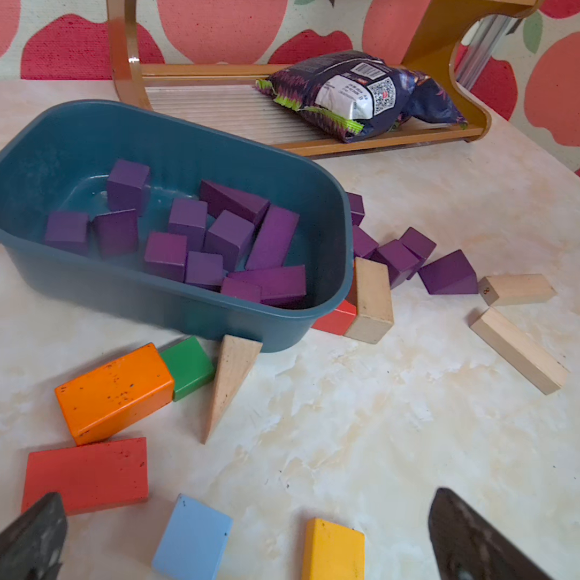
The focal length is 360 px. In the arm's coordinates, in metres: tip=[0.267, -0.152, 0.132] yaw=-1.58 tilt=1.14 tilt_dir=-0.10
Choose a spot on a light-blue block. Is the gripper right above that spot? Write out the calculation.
Light-blue block: at (192, 542)
Where the gripper would land: (205, 548)
Offset right in the picture ≈ -0.005 m
Offset up in the picture ≈ 0.002 m
Picture right, in the arm's axes = (cos(yaw), sin(yaw)) = (cos(-1.58), sin(-1.58)) = (-0.009, -1.000)
Picture up, in the arm's axes = (-sin(yaw), cos(yaw)) = (1.000, -0.009)
Move = offset right * picture right + offset up * picture up = -0.005 * (-0.009, -1.000) + 0.002 * (1.000, -0.009) = (0.002, 0.005) m
New position = tip + move = (0.267, -0.152) + (0.002, 0.005) = (0.269, -0.147) m
Length of the move = sqrt(0.002^2 + 0.005^2) = 0.005 m
Lined up (within 0.02 m)? 0.005 < 0.02, so yes
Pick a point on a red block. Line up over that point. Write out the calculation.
Red block: at (85, 471)
Where the gripper would land: (205, 548)
Offset right in the picture ≈ -0.062 m
Offset up in the picture ≈ 0.032 m
Picture right, in the arm's axes = (cos(yaw), sin(yaw)) = (cos(-1.58), sin(-1.58)) = (-0.009, -1.000)
Picture up, in the arm's axes = (-sin(yaw), cos(yaw)) = (1.000, -0.009)
Move = offset right * picture right + offset up * picture up = -0.062 * (-0.009, -1.000) + 0.032 * (1.000, -0.009) = (0.033, 0.062) m
New position = tip + move = (0.267, -0.152) + (0.033, 0.062) = (0.300, -0.090) m
Length of the move = sqrt(0.033^2 + 0.062^2) = 0.070 m
Lined up before the move (within 0.02 m)? 0.070 >= 0.02, so no
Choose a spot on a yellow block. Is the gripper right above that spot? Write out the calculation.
Yellow block: at (329, 571)
Where the gripper would land: (205, 548)
Offset right in the picture ≈ 0.066 m
Offset up in the picture ≈ -0.007 m
Picture right, in the arm's axes = (cos(yaw), sin(yaw)) = (cos(-1.58), sin(-1.58)) = (-0.009, -1.000)
Picture up, in the arm's axes = (-sin(yaw), cos(yaw)) = (1.000, -0.009)
Move = offset right * picture right + offset up * picture up = 0.066 * (-0.009, -1.000) + (-0.007) * (1.000, -0.009) = (-0.008, -0.066) m
New position = tip + move = (0.267, -0.152) + (-0.008, -0.066) = (0.259, -0.218) m
Length of the move = sqrt((-0.008)^2 + (-0.066)^2) = 0.066 m
Lined up (within 0.02 m)? 0.066 >= 0.02, so no
